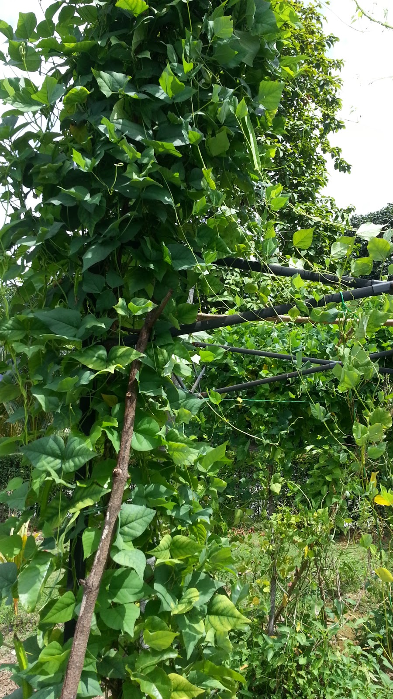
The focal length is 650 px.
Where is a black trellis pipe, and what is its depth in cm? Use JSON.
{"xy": [294, 271], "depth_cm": 180.7}
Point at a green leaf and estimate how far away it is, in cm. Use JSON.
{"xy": [33, 579], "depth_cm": 129.8}
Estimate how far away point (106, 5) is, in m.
1.483
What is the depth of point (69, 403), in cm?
139.4
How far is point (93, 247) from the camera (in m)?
1.433
